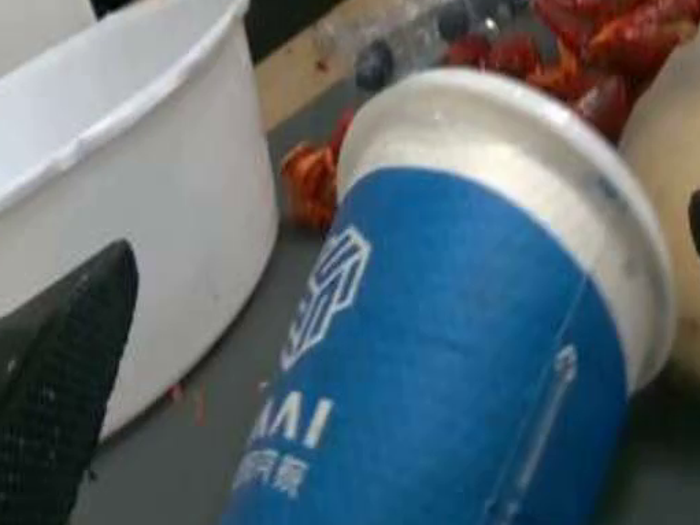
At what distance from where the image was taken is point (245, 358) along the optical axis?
0.902 feet

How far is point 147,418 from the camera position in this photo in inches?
10.71

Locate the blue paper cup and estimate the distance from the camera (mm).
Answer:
(443, 395), 125 mm

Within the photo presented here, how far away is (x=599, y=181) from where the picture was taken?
0.465 ft

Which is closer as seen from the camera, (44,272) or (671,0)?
(44,272)

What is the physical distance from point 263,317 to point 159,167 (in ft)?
0.240

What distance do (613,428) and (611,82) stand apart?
0.166 m

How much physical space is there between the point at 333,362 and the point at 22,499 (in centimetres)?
6.1

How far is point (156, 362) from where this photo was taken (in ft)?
0.868

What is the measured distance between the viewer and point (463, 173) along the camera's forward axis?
0.141m

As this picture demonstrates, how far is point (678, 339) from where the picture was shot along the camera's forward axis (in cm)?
16.5

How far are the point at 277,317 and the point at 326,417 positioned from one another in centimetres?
16.2

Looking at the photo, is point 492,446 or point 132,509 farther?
point 132,509

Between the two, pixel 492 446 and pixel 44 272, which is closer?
pixel 492 446

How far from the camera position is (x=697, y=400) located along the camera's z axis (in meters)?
0.183

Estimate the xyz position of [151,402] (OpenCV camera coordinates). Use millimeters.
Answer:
(-79, 41, 270)

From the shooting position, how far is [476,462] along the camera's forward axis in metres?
0.123

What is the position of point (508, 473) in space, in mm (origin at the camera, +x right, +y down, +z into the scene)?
(29, 29, 126)
